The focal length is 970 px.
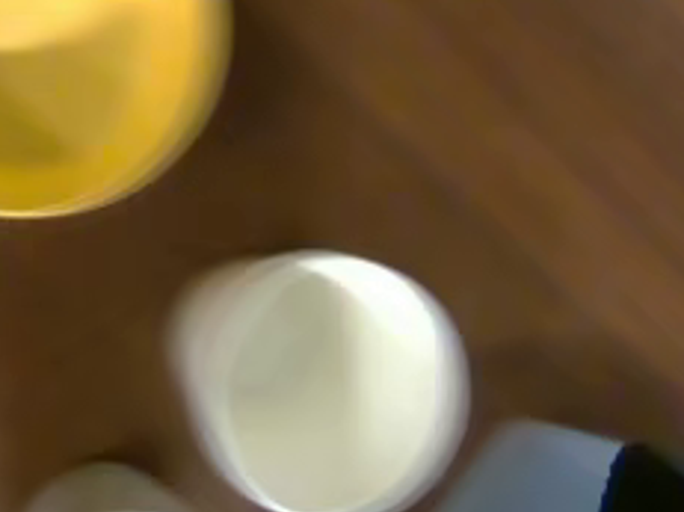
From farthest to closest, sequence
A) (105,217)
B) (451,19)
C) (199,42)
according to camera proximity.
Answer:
(451,19) > (105,217) > (199,42)

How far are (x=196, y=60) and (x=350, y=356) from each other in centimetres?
12.2

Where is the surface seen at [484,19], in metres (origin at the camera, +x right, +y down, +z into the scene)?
(0.054, -0.093, 0.386)

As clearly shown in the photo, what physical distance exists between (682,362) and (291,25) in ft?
0.71

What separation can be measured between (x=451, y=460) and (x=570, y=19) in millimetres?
181

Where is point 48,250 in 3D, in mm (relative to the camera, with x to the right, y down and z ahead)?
(-104, -2, 333)

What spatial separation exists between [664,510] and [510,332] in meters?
0.31

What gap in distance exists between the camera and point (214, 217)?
0.35 meters

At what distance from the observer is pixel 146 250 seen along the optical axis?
346 millimetres

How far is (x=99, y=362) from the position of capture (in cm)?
34.4

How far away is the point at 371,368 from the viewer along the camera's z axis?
0.35 m

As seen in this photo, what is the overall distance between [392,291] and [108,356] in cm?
10.6

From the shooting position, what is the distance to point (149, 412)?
1.156 feet

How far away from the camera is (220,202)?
354mm

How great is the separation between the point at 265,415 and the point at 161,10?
0.15 m

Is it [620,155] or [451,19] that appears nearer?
[451,19]

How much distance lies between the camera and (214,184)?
0.35 metres

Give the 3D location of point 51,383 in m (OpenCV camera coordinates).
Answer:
(-0.104, 0.046, 0.338)

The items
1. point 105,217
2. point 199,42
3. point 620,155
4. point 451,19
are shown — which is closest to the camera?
point 199,42

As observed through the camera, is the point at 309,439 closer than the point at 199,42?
No

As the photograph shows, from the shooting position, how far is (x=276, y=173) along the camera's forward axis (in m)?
0.36

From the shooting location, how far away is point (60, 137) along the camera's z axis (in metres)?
0.33

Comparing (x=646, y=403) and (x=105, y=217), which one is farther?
(x=646, y=403)
